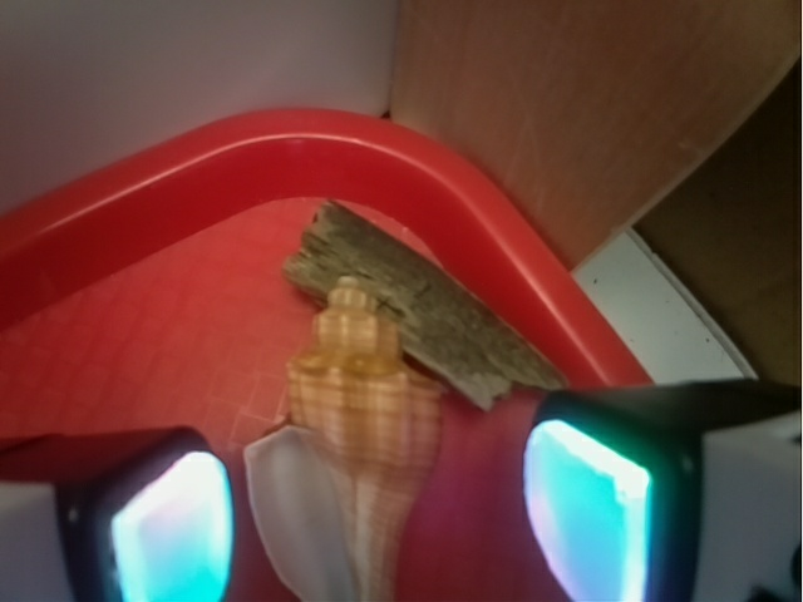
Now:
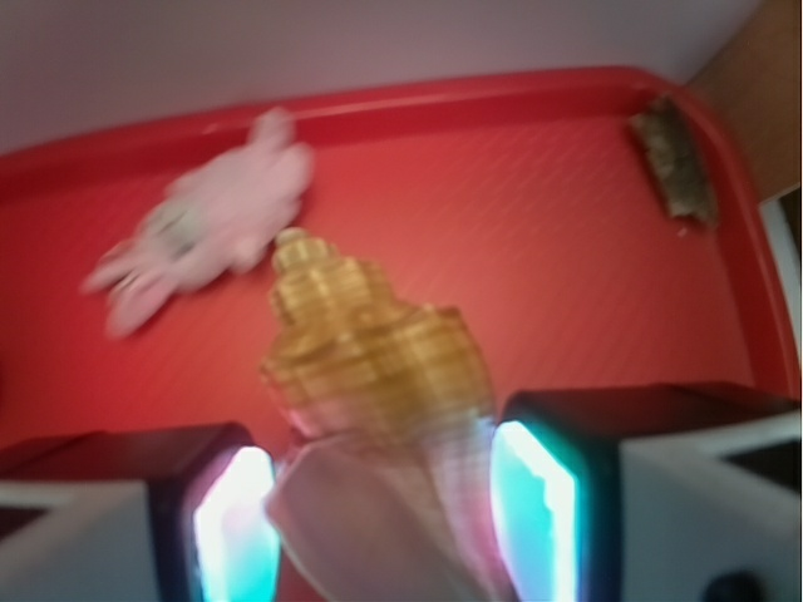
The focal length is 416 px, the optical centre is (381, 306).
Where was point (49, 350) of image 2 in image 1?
out of view
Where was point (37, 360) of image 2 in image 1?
out of view
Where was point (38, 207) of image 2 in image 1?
out of view
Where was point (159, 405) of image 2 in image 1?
out of view
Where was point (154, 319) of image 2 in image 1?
out of view
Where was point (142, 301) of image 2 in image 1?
out of view
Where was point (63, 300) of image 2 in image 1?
out of view
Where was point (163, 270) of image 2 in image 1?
out of view
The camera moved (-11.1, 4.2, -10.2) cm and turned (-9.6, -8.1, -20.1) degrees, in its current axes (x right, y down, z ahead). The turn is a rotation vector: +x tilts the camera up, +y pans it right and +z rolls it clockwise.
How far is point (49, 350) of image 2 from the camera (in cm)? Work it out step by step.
Same point in image 1: out of view, so can't triangulate
Estimated depth ≈ 17.9 cm
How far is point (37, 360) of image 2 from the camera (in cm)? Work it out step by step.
Same point in image 1: out of view, so can't triangulate
Estimated depth ≈ 17.8 cm
